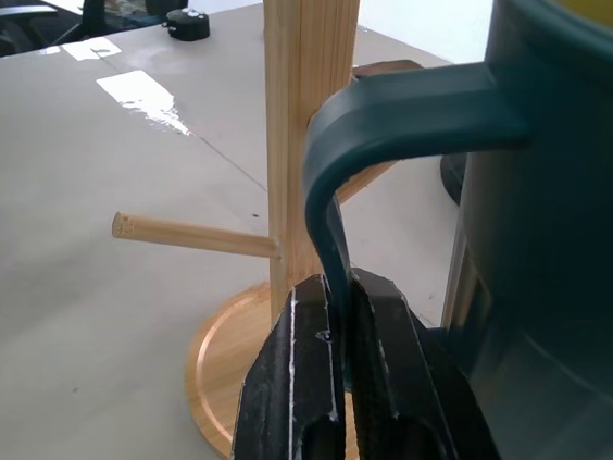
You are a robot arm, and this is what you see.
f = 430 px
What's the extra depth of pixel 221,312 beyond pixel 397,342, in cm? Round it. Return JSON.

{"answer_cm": 20}

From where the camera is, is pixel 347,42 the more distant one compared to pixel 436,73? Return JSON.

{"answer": true}

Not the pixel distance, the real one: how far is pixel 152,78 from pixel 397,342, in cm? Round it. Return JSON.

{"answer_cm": 55}

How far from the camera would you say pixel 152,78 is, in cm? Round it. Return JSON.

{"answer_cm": 54}

